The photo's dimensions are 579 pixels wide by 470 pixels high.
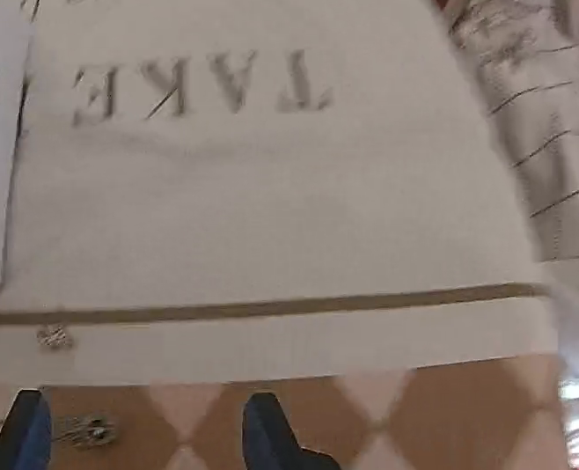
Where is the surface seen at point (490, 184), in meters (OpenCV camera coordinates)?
(0.078, -0.019, 0.198)

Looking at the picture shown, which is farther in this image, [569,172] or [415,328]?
[569,172]

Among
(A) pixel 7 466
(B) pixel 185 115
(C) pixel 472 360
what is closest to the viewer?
(A) pixel 7 466

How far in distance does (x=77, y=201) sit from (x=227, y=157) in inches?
2.17

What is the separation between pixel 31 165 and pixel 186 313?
8.1 cm

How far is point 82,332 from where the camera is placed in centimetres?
16.4

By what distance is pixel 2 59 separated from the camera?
17.2cm

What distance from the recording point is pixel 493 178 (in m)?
0.199

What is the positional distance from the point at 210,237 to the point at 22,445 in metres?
0.108

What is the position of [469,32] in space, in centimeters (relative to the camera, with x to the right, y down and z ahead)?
(20.2, -21.2, 53.2)

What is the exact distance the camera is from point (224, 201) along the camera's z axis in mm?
184

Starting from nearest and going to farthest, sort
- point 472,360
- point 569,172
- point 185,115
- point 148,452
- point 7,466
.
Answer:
point 7,466 → point 148,452 → point 472,360 → point 185,115 → point 569,172

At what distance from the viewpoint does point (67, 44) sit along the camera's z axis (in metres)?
0.205

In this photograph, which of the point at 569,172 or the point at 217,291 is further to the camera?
the point at 569,172

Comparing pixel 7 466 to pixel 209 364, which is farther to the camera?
pixel 209 364

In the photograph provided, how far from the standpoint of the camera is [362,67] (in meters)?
0.211

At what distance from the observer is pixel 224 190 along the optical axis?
0.186m

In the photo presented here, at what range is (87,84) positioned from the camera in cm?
19.8

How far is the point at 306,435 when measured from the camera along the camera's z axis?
0.159m

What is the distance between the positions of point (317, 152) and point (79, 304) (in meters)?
0.098

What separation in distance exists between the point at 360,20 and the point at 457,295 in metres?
0.120

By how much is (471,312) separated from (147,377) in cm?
11.0

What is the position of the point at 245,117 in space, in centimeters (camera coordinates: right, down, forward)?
(-1.5, -4.3, 19.7)
